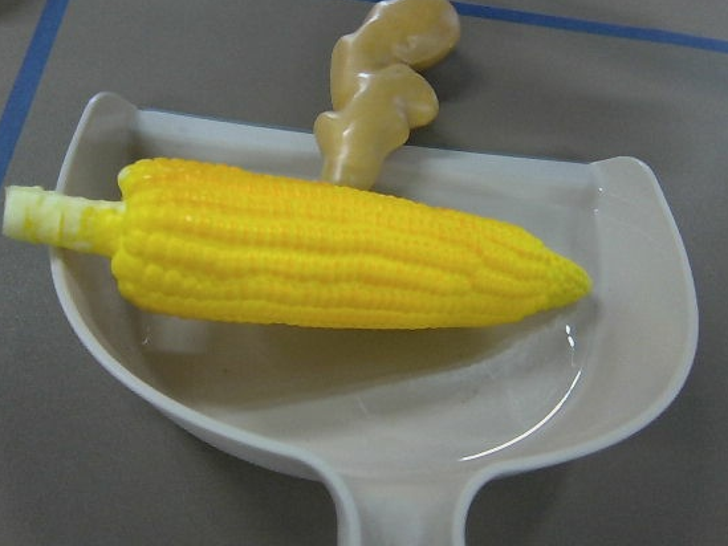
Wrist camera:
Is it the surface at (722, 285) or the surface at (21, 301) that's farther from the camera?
The surface at (722, 285).

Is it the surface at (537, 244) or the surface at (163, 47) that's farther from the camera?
The surface at (163, 47).

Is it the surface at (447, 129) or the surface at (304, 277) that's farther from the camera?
The surface at (447, 129).

